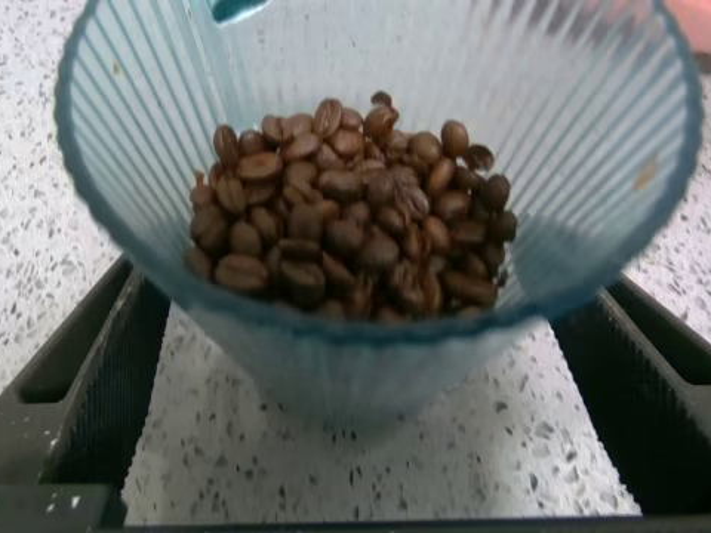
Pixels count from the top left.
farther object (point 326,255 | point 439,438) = point 439,438
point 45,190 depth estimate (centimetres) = 18.0
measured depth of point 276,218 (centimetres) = 10.7
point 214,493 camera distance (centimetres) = 13.5
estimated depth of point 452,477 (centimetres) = 14.1
